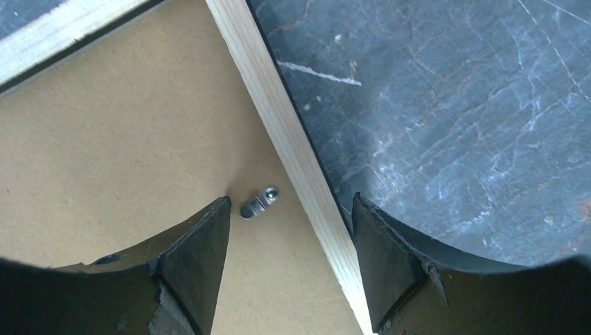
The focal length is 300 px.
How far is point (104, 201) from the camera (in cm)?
16.8
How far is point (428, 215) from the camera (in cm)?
15.9
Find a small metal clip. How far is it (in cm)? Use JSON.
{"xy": [265, 198], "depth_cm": 15.8}
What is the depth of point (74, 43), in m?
0.134
